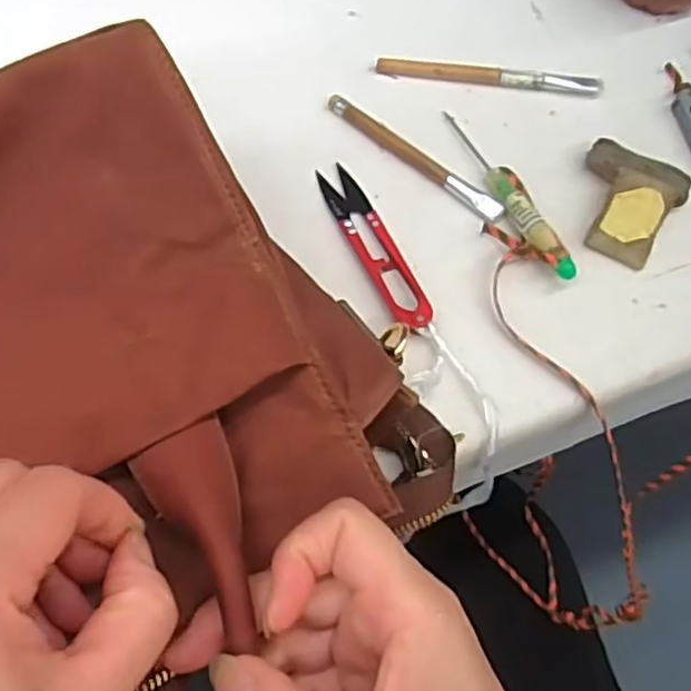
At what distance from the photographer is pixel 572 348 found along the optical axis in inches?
13.37

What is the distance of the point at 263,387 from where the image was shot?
0.26 metres

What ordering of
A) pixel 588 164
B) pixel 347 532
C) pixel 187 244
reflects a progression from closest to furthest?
pixel 347 532 → pixel 187 244 → pixel 588 164

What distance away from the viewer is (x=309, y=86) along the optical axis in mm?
388

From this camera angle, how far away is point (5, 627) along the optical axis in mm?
174

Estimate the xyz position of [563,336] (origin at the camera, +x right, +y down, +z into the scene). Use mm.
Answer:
(100, -5, 342)

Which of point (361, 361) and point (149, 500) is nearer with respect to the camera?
point (149, 500)

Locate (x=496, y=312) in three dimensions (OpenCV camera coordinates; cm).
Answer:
(7.0, -1.7, 34.1)

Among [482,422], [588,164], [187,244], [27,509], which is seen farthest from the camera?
[588,164]

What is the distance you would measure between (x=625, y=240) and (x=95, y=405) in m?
0.26

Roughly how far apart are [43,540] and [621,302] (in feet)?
0.92

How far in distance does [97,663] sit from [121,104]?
17.8 centimetres

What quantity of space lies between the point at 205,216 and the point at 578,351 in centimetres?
18.4

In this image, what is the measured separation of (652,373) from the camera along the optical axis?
0.34m

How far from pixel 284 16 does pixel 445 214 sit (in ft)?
0.54

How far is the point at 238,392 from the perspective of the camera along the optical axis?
252 mm

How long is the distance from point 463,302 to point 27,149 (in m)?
0.20

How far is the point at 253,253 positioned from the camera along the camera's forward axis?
0.27 metres

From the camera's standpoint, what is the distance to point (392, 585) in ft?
0.75

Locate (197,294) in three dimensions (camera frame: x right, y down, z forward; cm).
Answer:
(-5.4, -1.9, 25.7)

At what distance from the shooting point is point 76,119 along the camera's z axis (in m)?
0.24

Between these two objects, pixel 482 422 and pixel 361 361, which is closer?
pixel 361 361

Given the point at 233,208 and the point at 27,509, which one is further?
the point at 233,208
